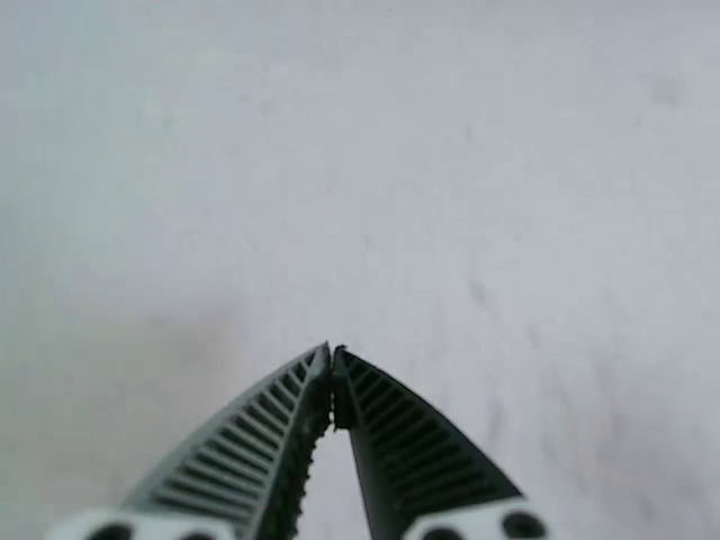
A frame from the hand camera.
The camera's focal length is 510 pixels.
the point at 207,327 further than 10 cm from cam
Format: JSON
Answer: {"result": true}
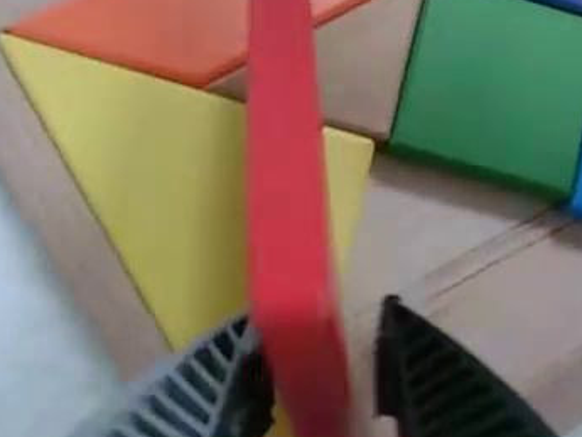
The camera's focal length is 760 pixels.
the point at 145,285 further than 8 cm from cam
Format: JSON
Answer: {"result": true}
